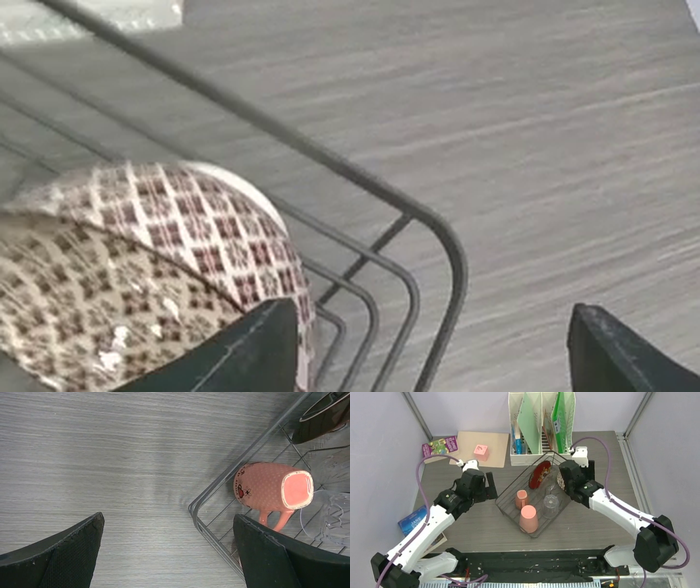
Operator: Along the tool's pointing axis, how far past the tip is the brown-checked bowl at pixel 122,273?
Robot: around 81 millimetres
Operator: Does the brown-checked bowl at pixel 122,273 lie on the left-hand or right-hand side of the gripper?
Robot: left
